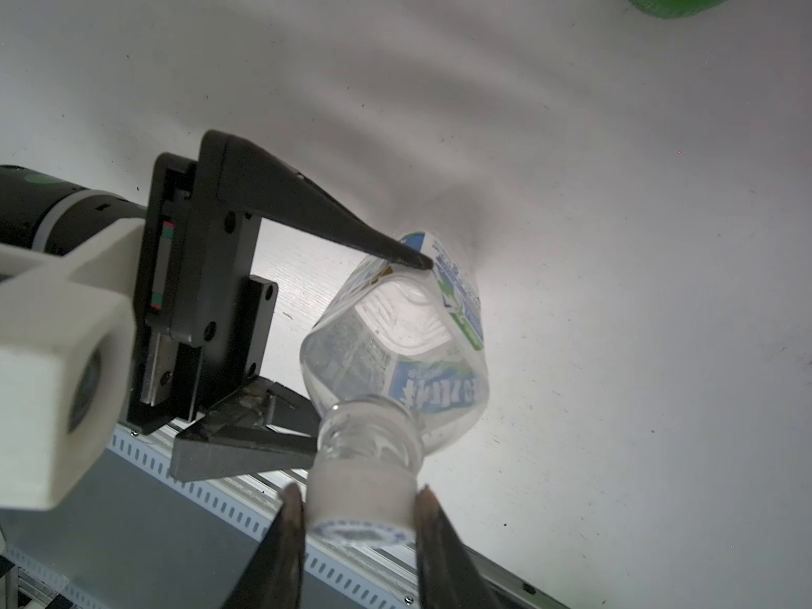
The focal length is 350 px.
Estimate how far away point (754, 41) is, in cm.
18.8
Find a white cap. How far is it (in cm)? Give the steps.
Location: (359, 492)
Edges: (306, 498), (413, 505)
Apparent size = √((413 − 306)² + (505 − 498)²) = 107 px
Physical size ≈ 2.6 cm
Depth = focal length × physical size / apparent size = 350 × 2.6 / 107 = 8.5 cm
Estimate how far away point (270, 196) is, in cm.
12.4
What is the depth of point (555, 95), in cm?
21.6
